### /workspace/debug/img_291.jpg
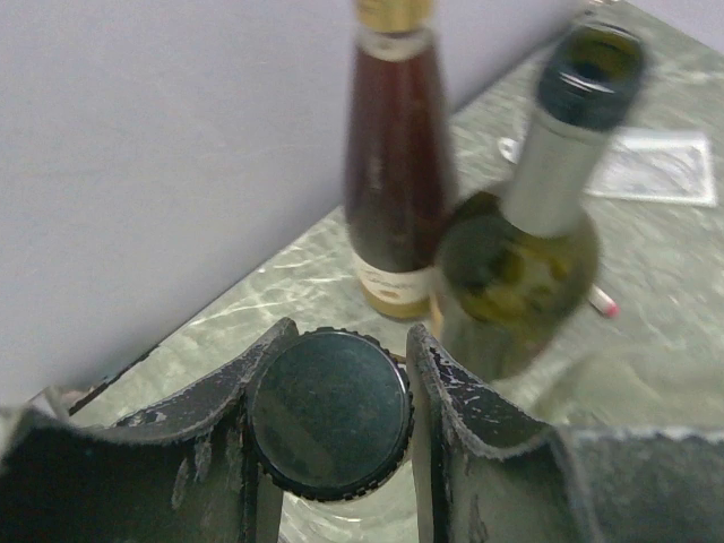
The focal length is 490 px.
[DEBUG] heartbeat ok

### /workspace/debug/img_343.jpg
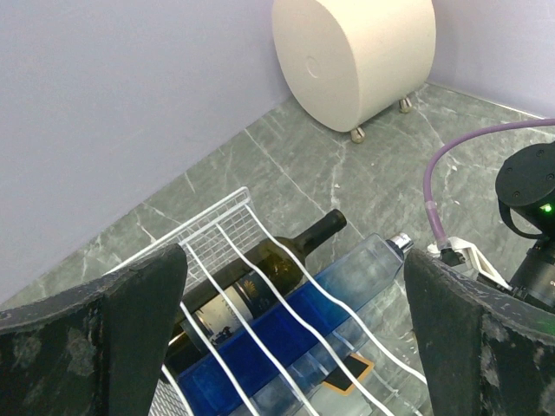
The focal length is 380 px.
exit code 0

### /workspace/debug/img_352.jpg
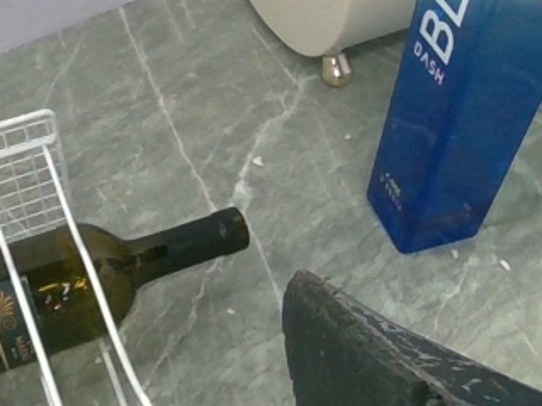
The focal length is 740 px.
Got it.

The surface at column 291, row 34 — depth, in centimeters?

64.9 centimeters

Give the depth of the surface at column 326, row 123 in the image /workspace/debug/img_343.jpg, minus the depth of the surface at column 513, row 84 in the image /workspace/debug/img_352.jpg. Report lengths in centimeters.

25.0 centimeters

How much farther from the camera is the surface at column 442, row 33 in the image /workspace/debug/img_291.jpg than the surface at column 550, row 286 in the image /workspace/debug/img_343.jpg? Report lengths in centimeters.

11.9 centimeters

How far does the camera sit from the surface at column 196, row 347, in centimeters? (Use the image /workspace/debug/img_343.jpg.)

40.4 centimeters

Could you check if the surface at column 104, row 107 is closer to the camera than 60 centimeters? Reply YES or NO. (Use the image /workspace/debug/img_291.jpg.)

YES

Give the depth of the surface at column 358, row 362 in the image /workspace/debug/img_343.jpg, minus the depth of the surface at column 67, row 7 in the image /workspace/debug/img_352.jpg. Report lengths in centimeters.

-32.9 centimeters

